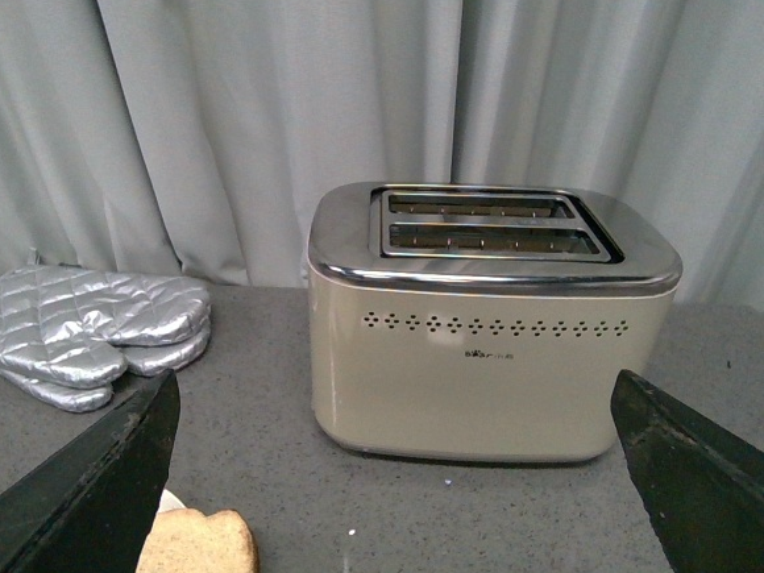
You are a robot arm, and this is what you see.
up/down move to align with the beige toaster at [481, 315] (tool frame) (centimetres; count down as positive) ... 12
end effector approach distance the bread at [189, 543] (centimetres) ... 12
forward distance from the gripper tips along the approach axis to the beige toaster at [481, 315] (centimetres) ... 20
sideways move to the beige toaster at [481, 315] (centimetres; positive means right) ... 8
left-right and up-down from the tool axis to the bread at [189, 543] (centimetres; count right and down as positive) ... (-11, 25)
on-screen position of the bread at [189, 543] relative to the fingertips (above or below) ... below
